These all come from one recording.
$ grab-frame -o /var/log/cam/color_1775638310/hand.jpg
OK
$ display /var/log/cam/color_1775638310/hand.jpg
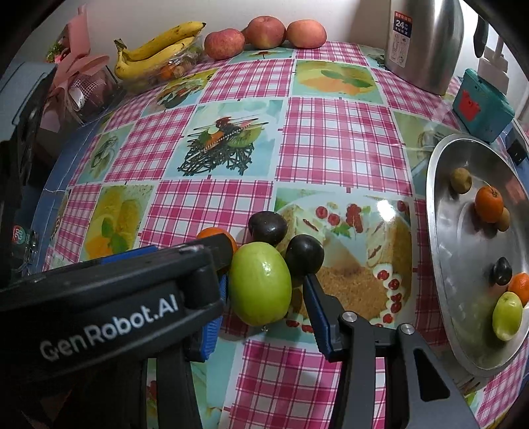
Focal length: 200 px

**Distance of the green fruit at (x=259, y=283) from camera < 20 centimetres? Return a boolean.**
true

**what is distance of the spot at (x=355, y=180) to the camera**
15 centimetres

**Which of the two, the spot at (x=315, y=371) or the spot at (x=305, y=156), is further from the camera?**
the spot at (x=305, y=156)

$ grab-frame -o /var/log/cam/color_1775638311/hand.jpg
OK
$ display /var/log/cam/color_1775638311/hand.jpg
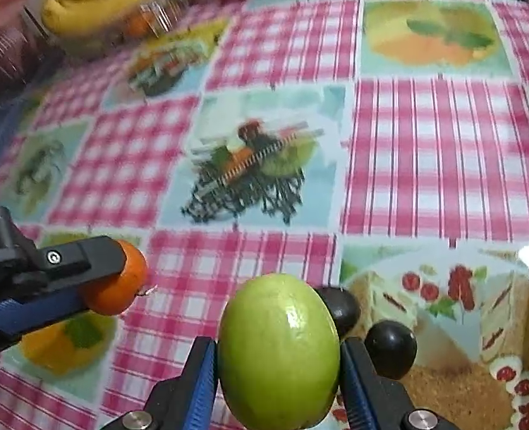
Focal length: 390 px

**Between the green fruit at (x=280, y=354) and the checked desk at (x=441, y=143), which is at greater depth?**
the checked desk

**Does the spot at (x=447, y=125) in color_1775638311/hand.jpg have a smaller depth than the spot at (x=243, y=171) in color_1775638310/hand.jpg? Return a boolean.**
false

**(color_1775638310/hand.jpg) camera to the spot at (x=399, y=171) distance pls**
15 centimetres

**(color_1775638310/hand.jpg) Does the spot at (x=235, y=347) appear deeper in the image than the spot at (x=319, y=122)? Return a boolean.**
false

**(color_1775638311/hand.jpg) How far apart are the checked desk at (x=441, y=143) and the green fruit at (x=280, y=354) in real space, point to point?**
17 centimetres

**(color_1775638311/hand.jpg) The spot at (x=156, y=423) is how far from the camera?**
7 centimetres

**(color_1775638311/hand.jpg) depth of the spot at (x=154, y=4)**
36 centimetres

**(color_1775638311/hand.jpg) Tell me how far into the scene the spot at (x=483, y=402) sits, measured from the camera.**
14 centimetres

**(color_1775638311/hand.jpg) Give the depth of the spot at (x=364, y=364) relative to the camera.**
10 centimetres

